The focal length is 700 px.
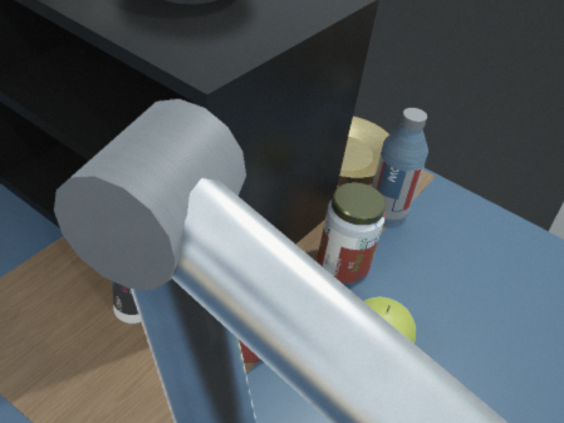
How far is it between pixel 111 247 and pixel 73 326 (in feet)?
1.66

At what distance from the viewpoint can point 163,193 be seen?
0.31 metres

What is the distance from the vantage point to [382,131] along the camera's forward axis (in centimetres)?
112.2

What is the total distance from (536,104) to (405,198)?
6.666 feet

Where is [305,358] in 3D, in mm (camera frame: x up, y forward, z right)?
(-63, 302, 10)

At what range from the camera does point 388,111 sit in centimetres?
261.6

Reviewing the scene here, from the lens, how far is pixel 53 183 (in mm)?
948

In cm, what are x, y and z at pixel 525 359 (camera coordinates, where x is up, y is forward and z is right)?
(-17.5, 84.4, 28.8)

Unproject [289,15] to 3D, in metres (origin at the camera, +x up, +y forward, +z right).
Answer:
(0.201, 0.721, 0.008)

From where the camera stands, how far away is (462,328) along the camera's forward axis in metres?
0.87

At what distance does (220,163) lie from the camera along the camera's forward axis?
34.4cm

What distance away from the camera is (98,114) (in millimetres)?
817

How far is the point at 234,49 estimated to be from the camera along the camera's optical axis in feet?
2.16

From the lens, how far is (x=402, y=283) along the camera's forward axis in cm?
91.2
